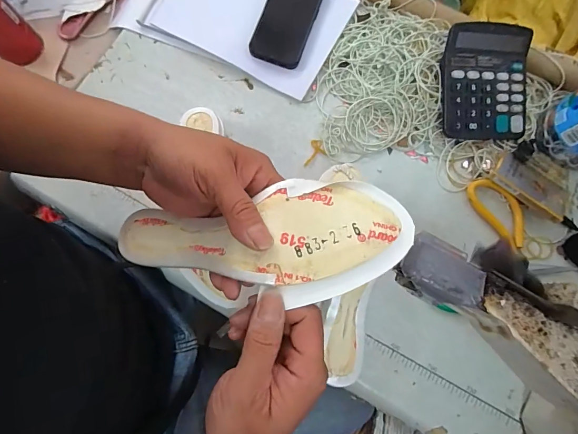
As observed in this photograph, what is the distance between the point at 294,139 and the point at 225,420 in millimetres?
363

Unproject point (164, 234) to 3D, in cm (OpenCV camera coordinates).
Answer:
(-11.1, 1.5, 31.3)

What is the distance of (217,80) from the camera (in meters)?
0.514

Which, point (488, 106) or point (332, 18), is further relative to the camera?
point (332, 18)

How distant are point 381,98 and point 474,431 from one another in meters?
0.427

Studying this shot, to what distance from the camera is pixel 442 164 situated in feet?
1.582

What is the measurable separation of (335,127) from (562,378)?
36.2cm

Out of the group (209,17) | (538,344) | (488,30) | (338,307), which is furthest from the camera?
(209,17)

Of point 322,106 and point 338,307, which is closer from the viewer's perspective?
point 338,307

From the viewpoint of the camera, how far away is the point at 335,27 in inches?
20.31

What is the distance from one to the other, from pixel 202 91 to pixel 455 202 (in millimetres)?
386

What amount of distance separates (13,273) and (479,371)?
1.623ft

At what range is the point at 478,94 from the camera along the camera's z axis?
0.461 metres

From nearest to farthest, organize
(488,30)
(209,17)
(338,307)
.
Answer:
(338,307)
(488,30)
(209,17)

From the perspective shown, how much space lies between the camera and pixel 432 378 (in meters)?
0.421

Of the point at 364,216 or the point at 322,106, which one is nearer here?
the point at 364,216

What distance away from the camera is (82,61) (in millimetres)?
545

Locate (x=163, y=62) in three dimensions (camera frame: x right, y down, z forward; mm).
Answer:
(-185, -227, 520)

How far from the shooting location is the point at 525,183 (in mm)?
455

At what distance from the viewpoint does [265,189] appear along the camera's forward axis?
275 millimetres

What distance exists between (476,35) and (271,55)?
0.271 metres

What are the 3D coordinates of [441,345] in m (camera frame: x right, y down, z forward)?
(0.186, 0.157, 0.429)

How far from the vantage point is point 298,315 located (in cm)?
25.1
